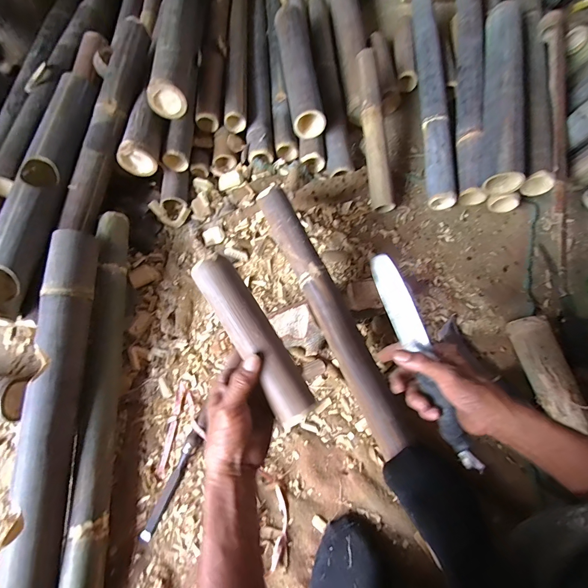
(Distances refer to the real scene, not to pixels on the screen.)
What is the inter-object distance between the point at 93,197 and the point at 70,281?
0.652ft

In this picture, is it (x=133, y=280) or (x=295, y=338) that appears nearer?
(x=295, y=338)

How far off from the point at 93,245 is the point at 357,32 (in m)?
0.837

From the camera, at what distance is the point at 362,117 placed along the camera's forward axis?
746 mm

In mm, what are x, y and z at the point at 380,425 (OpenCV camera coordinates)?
(134, 205, 514)

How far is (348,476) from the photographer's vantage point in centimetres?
54.6

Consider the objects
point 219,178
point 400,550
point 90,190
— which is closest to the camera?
point 400,550

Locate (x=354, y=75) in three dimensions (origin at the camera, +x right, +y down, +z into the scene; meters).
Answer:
(0.142, -0.510, 0.767)

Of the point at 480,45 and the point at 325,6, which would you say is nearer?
the point at 480,45

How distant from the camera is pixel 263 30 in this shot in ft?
2.959

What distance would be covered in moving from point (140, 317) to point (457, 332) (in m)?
0.615

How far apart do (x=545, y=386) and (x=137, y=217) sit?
0.846 metres

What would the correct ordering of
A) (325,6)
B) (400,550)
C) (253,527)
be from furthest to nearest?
(325,6) → (400,550) → (253,527)

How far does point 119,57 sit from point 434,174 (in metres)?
0.700

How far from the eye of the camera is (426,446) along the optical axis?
1.611 ft

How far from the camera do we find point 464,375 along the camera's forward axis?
372mm

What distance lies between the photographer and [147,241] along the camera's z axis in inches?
27.83

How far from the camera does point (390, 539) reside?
1.677 ft

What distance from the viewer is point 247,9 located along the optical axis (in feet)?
2.961

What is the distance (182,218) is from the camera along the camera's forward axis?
723 mm

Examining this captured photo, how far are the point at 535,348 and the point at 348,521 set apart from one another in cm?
42.7

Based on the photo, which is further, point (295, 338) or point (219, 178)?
point (219, 178)

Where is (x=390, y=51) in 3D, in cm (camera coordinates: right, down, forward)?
(26.0, -65.2, 88.5)
